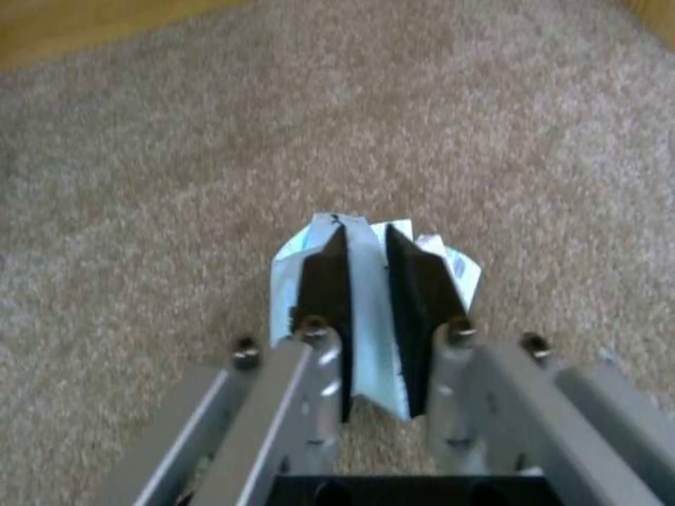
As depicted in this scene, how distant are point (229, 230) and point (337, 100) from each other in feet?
0.326

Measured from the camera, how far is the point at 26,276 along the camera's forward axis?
190mm

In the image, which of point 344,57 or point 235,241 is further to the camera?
point 344,57

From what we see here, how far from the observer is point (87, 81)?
10.03 inches

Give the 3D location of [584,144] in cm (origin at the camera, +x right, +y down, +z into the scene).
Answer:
(14.5, -4.8, 19.9)

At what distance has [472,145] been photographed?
0.682ft

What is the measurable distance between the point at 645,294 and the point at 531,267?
50mm

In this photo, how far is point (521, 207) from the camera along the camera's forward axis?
0.187 metres

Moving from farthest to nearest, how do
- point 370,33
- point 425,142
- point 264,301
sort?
point 370,33 → point 425,142 → point 264,301

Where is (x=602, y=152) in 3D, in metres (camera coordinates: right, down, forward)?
(0.153, -0.044, 0.196)

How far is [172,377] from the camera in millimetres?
162

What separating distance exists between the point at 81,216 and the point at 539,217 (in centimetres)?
26.7

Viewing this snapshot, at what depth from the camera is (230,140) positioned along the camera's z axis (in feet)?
0.732

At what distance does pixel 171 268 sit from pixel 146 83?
5.13 inches

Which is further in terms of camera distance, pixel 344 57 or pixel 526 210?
pixel 344 57

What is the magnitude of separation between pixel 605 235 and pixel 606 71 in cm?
10.3

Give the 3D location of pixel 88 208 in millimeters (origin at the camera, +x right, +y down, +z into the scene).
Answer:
(-155, -21, 207)

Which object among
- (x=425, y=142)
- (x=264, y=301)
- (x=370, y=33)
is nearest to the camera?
(x=264, y=301)

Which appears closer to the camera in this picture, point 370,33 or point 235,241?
point 235,241

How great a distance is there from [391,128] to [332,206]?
5.8 centimetres

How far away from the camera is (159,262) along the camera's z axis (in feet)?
0.619

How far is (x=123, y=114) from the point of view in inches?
9.38

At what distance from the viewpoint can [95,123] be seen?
0.236 m
